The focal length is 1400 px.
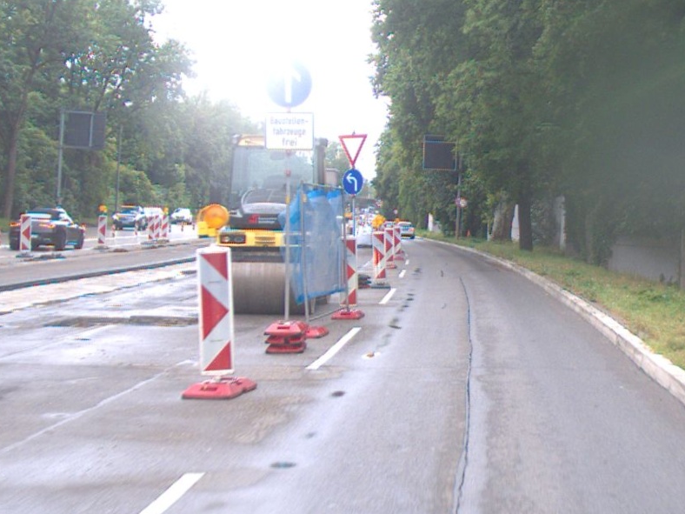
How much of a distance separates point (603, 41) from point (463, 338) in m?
16.0

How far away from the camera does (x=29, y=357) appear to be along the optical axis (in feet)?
52.4

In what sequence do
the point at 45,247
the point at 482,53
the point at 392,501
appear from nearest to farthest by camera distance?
the point at 392,501 < the point at 45,247 < the point at 482,53

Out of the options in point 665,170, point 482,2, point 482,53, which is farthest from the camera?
point 482,53

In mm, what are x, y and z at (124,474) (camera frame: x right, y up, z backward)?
(-1273, -1229, -8647)

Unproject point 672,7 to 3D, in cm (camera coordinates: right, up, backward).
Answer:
(726, 526, -3032)

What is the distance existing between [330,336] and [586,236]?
35.7 metres

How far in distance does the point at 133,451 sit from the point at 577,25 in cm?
3200

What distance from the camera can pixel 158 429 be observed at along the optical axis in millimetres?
10629

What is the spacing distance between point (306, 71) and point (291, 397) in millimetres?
5607

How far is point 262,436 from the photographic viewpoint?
10.1 metres

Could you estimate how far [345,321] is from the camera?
70.2 feet

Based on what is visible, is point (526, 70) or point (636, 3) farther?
point (526, 70)

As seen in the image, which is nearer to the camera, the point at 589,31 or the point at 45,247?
the point at 589,31

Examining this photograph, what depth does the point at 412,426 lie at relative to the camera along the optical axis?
1057 centimetres

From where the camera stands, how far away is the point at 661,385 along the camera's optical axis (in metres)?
13.0

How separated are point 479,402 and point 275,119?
19.4ft

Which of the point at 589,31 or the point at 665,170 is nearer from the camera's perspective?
the point at 665,170

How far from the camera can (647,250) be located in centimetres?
4276

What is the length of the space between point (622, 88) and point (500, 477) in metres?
26.0

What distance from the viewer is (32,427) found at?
10.8 m

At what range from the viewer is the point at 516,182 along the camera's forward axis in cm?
6566

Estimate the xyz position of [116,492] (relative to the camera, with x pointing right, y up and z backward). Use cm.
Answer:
(-123, -124, -807)
